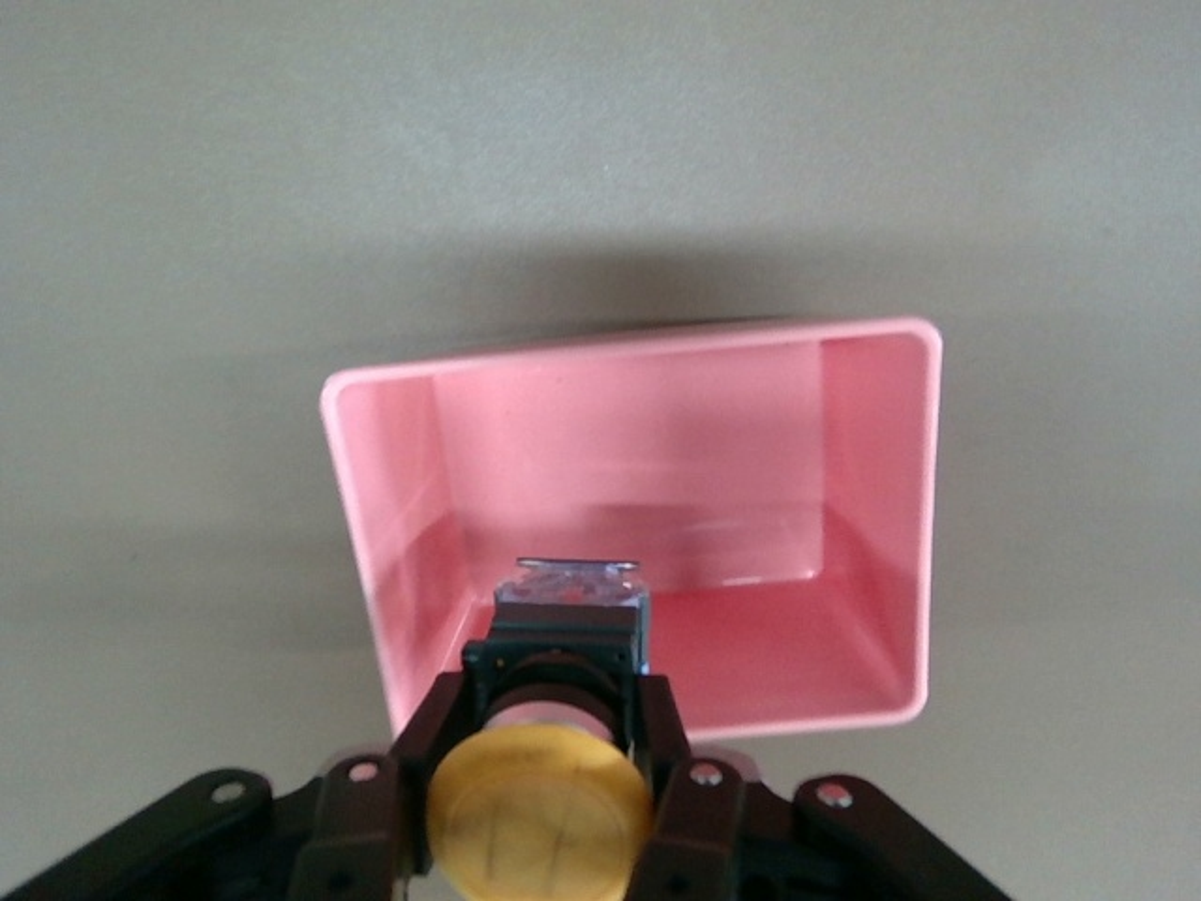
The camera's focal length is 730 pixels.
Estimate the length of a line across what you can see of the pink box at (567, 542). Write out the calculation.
Physical span ≈ 14.6 cm
Endpoints: (358, 559), (932, 515)
Span in the image = √((932 − 358)² + (559 − 515)²) = 576 px
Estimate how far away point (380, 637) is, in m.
0.19
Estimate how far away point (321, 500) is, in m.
0.25
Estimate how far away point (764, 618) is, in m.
0.25
